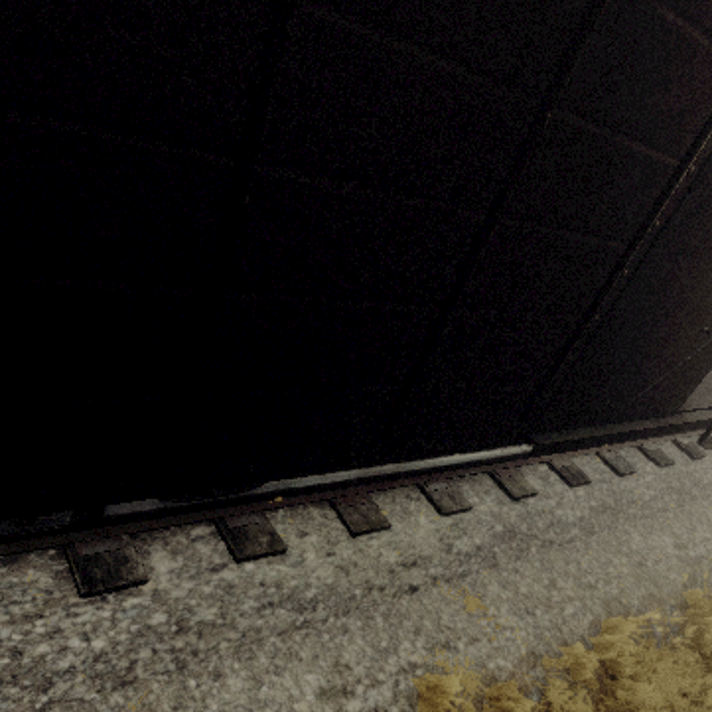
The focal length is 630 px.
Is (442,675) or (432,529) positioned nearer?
(442,675)

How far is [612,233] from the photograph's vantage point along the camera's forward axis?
3832mm

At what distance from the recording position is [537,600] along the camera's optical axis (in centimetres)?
530

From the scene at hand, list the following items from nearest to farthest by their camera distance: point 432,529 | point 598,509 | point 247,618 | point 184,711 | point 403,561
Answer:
point 184,711, point 247,618, point 403,561, point 432,529, point 598,509

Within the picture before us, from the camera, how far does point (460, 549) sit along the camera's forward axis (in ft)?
17.7

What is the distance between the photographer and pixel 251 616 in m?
4.06

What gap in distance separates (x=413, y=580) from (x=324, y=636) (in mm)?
998

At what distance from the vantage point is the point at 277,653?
3.97 m

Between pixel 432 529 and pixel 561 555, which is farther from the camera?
pixel 561 555

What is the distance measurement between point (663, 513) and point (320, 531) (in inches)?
192

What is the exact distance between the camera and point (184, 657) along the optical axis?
3698 mm

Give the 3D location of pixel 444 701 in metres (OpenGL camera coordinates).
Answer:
(0.60, -2.33, -3.90)

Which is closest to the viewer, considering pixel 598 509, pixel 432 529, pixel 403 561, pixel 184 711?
pixel 184 711

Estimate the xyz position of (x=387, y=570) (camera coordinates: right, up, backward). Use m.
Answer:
(0.26, -1.76, -4.85)

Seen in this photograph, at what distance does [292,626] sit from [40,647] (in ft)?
5.16

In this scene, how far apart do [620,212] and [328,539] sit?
3066mm

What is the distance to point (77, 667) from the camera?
11.1 feet

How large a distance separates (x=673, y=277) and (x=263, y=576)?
3584mm

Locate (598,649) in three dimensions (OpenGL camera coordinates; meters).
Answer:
(2.14, -2.61, -5.14)

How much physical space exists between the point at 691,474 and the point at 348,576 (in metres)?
6.02

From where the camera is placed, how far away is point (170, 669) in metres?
3.63

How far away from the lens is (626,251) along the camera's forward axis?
400 cm

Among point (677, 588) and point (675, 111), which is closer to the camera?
point (675, 111)
